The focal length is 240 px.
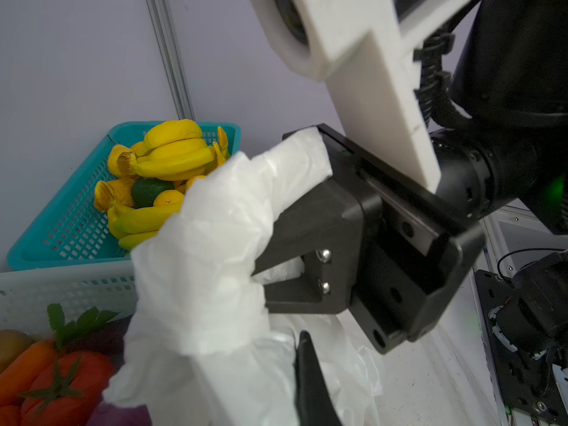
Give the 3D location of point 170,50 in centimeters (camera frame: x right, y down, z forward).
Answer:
(-26.1, -35.4, 57.1)

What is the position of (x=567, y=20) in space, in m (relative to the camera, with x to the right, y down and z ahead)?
(0.103, -0.065, 0.080)

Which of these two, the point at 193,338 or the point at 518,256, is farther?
the point at 518,256

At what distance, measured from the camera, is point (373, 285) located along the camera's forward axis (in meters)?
0.108

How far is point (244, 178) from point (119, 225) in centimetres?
40.5

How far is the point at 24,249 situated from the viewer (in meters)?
0.320

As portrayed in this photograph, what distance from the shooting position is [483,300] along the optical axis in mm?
386

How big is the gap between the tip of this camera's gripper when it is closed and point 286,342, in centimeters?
1.3

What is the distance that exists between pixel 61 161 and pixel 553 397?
0.816 meters

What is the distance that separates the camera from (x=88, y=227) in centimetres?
41.5

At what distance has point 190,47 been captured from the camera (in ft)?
1.859

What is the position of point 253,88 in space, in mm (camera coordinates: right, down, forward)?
(-72, -279, 577)

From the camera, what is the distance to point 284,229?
3.42 inches

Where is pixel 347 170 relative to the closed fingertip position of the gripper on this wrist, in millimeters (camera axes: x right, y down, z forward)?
(22, -67, 4)

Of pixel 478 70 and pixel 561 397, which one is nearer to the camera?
pixel 478 70

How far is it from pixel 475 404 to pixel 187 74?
2.647 ft

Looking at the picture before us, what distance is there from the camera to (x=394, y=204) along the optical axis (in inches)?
3.49

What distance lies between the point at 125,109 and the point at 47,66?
14.3cm

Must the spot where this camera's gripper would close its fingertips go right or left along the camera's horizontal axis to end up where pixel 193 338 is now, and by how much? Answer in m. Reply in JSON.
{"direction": "left", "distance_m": 0.030}

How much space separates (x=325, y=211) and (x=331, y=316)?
0.062 meters

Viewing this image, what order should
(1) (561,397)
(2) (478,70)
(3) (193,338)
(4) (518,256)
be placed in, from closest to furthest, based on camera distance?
(3) (193,338) < (2) (478,70) < (1) (561,397) < (4) (518,256)

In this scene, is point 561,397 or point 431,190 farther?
point 561,397

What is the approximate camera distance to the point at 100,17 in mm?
442

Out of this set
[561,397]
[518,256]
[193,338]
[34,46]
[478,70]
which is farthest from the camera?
[518,256]

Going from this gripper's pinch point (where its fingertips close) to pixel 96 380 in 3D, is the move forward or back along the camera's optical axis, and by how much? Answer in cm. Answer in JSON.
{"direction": "forward", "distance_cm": 16.5}

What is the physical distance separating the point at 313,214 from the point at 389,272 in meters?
0.039

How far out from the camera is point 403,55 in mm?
60
